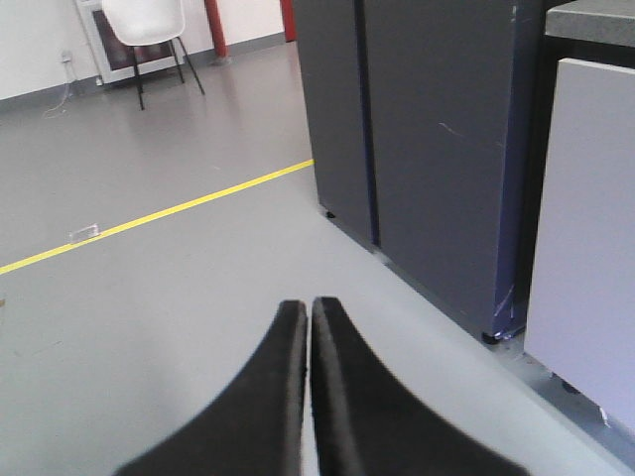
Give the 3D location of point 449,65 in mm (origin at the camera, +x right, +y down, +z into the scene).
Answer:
(296, -311, 1003)

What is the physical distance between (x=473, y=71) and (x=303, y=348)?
96.6cm

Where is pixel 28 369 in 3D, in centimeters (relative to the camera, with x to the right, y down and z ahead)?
(-78.6, 43.1, 140.9)

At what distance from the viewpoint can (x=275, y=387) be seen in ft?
0.259

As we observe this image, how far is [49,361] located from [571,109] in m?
1.449

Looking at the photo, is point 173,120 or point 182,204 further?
point 173,120

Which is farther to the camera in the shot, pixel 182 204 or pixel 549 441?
pixel 182 204

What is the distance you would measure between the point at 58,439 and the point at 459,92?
3.998ft

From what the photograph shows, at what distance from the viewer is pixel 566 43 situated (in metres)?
0.782

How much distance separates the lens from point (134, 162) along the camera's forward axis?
2.664 m

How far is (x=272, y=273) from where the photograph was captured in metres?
1.634

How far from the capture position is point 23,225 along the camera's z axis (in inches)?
86.19

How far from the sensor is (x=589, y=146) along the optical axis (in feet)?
2.547

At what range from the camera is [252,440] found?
0.063 meters

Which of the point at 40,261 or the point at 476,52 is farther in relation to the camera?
the point at 40,261

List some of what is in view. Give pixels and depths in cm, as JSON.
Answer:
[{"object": "dark cabinet", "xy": [437, 128], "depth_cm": 110.9}]

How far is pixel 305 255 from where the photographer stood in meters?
1.693

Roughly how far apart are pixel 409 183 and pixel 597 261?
52.8 cm
